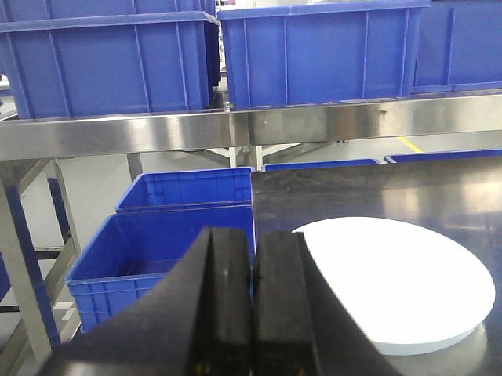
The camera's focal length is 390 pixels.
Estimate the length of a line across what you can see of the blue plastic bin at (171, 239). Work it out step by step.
True span ≈ 48.5 cm
Edges: (69, 287), (242, 206)
Span in the image = √((242 − 69)² + (287 − 206)²) = 191 px
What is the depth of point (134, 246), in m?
1.133
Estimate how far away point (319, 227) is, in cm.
42.5
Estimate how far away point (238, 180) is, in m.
1.421
